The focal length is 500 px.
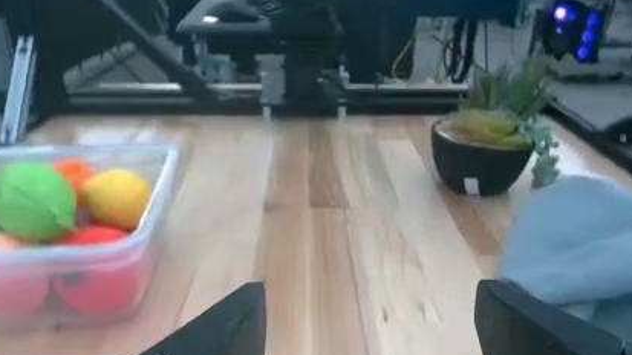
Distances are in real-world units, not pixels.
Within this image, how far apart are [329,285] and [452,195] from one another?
0.197m

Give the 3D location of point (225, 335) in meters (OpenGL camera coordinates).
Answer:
(-0.014, -0.025, -0.076)

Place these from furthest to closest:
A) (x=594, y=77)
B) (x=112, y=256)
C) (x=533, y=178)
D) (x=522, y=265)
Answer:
(x=594, y=77) > (x=533, y=178) > (x=522, y=265) > (x=112, y=256)

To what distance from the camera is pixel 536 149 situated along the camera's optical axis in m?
0.472

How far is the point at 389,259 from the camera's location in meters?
0.394

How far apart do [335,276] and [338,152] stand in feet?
0.835

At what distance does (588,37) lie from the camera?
14.559 feet

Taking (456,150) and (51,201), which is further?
(456,150)

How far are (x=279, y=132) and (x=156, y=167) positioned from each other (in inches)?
10.40

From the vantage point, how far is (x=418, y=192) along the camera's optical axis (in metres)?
0.507

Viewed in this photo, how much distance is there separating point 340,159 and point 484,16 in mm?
770

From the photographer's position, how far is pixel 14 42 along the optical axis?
68.4 centimetres

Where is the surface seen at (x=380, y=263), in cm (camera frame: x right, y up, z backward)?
(5.1, -6.9, -38.7)

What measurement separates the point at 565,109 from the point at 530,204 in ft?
1.284

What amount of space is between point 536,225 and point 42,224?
344 millimetres

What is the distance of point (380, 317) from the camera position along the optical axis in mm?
330

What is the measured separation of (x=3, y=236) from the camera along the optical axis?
31.3cm

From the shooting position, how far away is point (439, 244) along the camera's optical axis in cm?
41.4

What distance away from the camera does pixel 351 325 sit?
322 millimetres

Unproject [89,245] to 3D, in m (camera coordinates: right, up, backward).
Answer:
(-0.131, -0.040, -0.287)

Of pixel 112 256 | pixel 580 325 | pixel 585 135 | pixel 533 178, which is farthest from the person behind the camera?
pixel 585 135

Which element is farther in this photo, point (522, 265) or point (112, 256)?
point (522, 265)
